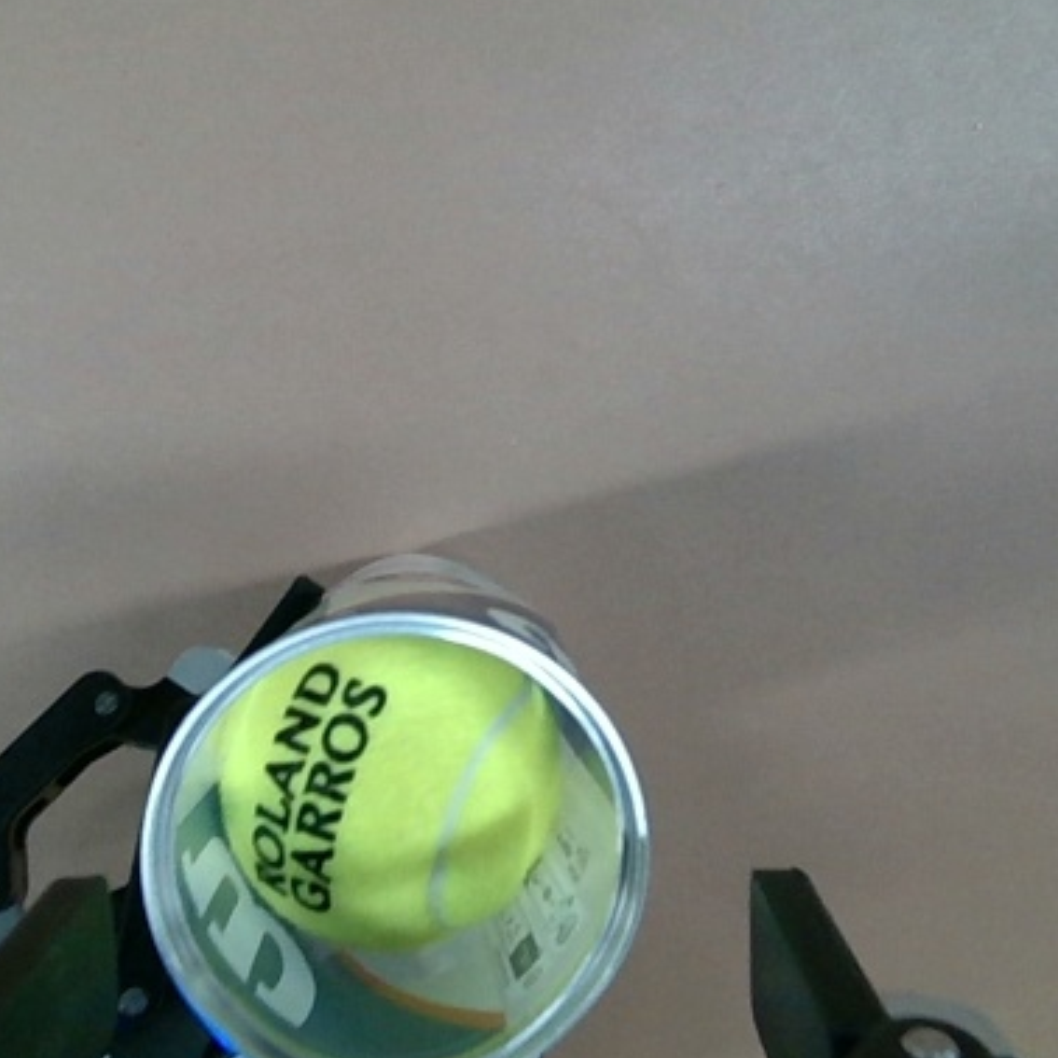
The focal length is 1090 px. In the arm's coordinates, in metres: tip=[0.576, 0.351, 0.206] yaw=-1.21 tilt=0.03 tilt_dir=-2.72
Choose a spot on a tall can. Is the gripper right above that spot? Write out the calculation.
Tall can: pixel (370, 1031)
Where the gripper would land: (438, 842)
Error right in the image: about -0.012 m
Error up in the image: about -0.032 m
Image right, in the arm's axes = (cos(yaw), sin(yaw)) = (cos(-1.21), sin(-1.21)) = (0.353, -0.936)
Image up, in the arm's axes = (-sin(yaw), cos(yaw)) = (0.936, 0.353)
Move = error right * image right + error up * image up = -0.012 * (0.353, -0.936) + (-0.032) * (0.936, 0.353) = (-0.034, 0.000) m
Target = tip + move = (0.576, 0.351) + (-0.034, 0.000) = (0.542, 0.351) m
Distance to move = sqrt((-0.034)^2 + 0.000^2) = 0.034 m
Lined up (within 0.02 m)? 0.034 >= 0.02, so no
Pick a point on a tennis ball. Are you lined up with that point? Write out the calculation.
Tennis ball: pixel (390, 765)
Where the gripper would land: (438, 842)
Error right in the image: about -0.008 m
Error up in the image: about 0.014 m
Image right, in the arm's axes = (cos(yaw), sin(yaw)) = (cos(-1.21), sin(-1.21)) = (0.353, -0.936)
Image up, in the arm's axes = (-sin(yaw), cos(yaw)) = (0.936, 0.353)
Move = error right * image right + error up * image up = -0.008 * (0.353, -0.936) + 0.014 * (0.936, 0.353) = (0.010, 0.012) m
Target = tip + move = (0.576, 0.351) + (0.010, 0.012) = (0.586, 0.363) m
Distance to move = sqrt(0.010^2 + 0.012^2) = 0.016 m
Lined up (within 0.02 m)? 0.016 < 0.02, so yes
